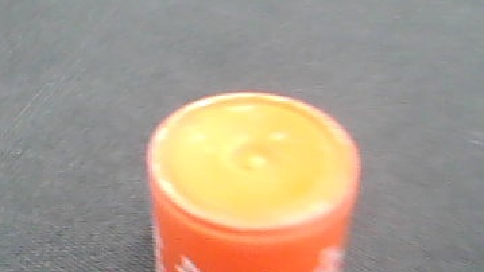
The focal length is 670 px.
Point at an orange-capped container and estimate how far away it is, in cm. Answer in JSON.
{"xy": [255, 170], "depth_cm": 13.0}
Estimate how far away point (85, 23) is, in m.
0.313
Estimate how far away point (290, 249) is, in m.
0.124
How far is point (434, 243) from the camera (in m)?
0.224
